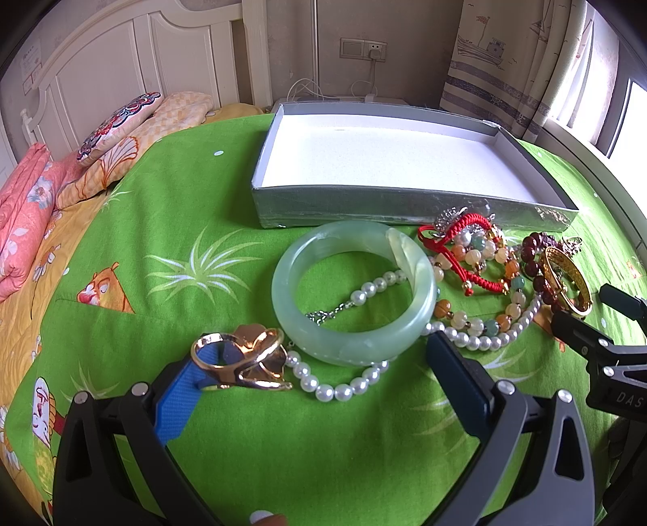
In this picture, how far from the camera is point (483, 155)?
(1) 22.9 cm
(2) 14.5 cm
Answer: 1
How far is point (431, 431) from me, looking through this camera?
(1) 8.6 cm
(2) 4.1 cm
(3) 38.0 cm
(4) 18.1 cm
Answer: 1
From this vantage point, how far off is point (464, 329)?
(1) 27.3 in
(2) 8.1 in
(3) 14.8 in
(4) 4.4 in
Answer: 4
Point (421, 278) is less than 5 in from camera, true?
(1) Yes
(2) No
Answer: 1
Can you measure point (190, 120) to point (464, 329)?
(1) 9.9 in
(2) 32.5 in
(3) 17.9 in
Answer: 2
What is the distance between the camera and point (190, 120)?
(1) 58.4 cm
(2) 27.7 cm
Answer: 1
